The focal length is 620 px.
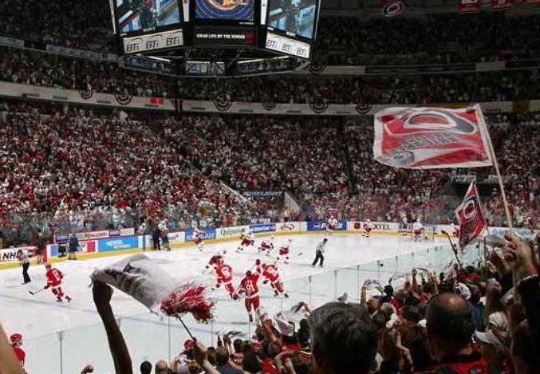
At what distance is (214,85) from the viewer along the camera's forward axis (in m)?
46.8

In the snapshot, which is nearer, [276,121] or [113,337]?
[113,337]

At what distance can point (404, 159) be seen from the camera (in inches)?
382

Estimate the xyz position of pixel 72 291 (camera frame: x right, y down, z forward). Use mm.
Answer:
(-5837, 3083, 18041)

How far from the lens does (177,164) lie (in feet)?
127

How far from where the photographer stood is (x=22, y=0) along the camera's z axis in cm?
3868

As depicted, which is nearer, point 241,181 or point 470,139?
point 470,139

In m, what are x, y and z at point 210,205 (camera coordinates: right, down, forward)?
(-3.30, 1.02, 34.34)

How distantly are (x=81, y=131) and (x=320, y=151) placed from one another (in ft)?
59.0

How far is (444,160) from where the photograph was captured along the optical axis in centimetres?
963

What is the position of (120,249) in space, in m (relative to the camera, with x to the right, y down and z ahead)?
(-6.79, 2.87, 27.86)

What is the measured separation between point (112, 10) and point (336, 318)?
1582cm

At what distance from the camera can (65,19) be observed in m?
40.5

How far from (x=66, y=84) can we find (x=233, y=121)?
14.0 metres

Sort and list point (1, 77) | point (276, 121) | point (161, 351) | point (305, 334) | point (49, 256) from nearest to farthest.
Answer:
point (305, 334)
point (161, 351)
point (49, 256)
point (1, 77)
point (276, 121)

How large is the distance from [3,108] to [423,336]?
3519 cm

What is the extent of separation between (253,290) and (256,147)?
32.5 meters

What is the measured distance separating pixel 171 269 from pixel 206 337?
8471 mm

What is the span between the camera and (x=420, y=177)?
4185 centimetres

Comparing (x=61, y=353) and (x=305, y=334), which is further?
(x=61, y=353)

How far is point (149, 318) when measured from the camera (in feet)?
32.9

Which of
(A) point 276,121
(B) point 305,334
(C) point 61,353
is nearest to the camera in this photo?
(B) point 305,334

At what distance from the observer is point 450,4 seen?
49.4 m
